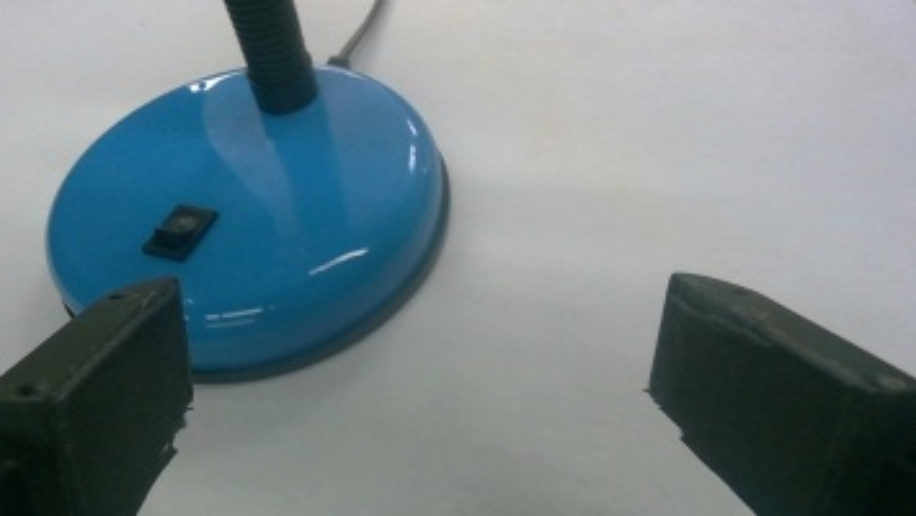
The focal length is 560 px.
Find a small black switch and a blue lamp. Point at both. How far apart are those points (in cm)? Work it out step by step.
Small black switch: pixel (181, 233), depth ~ 17.0 cm
Blue lamp: pixel (261, 220), depth ~ 17.4 cm
Offset across the image ~ 2.4 cm
Depth offset = 17.4 - 17.0 = 0.4 cm
Distance = sqrt(offset across the image**2 + depth offset**2) = sqrt(2.4**2 + 0.4**2) = 2.4 cm
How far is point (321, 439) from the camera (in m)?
0.154
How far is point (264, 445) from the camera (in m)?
0.155
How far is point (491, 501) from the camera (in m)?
0.139
